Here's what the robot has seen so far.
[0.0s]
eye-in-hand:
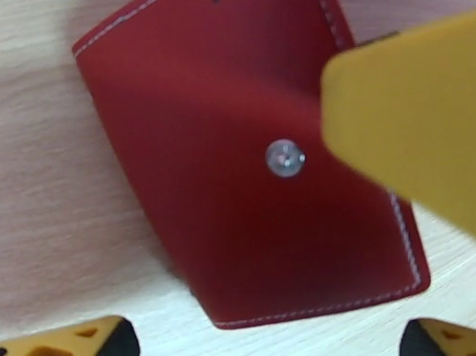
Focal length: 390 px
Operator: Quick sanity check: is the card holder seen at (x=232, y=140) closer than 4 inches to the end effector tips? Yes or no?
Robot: yes
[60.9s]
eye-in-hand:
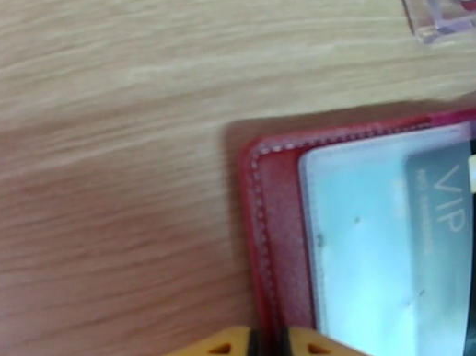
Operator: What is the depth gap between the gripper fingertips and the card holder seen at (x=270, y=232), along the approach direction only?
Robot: 0.6 inches
